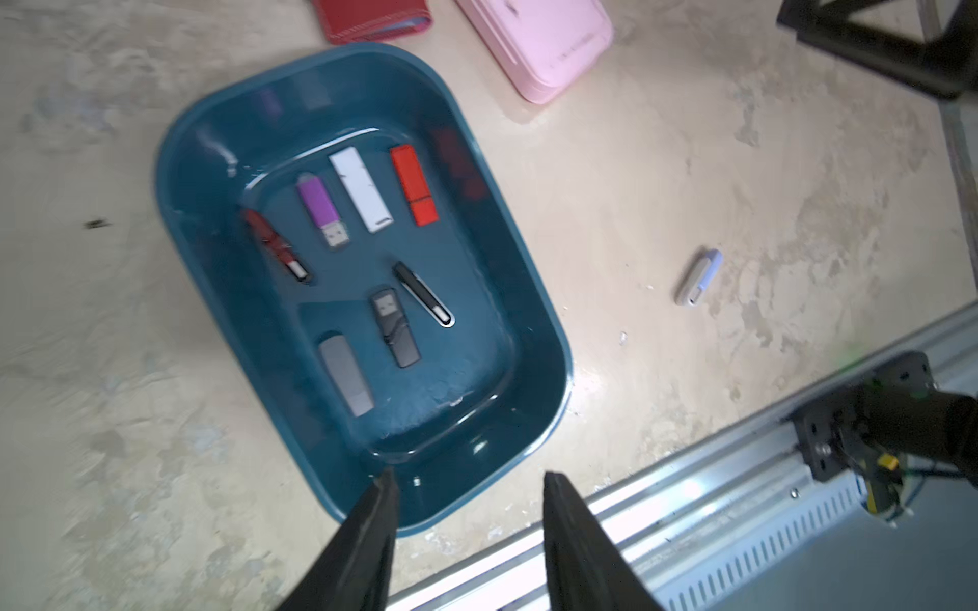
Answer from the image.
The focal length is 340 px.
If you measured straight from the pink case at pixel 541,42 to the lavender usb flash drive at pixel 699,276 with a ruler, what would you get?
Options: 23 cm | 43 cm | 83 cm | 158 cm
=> 23 cm
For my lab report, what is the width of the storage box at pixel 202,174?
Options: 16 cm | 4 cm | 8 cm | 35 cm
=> 16 cm
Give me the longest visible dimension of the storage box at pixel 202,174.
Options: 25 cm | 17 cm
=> 25 cm
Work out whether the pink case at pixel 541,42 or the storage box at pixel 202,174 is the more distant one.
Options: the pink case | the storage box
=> the pink case
